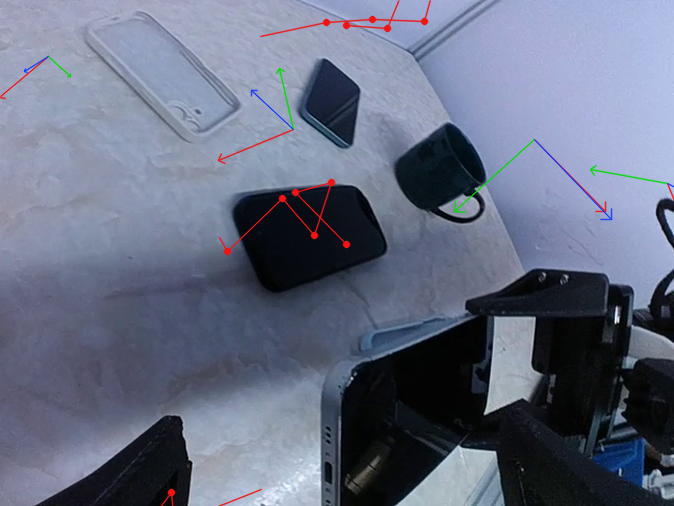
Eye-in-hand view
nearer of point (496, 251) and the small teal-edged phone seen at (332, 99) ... small teal-edged phone seen at (332, 99)
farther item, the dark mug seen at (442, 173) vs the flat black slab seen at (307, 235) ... dark mug
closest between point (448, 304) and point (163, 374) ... point (163, 374)
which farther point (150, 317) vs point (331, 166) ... point (331, 166)
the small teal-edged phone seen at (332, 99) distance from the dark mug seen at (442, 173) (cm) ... 15.5
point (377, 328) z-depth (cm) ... 32.2
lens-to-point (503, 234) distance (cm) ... 66.5
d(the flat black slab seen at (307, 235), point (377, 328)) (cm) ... 10.4
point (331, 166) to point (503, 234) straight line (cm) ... 43.8
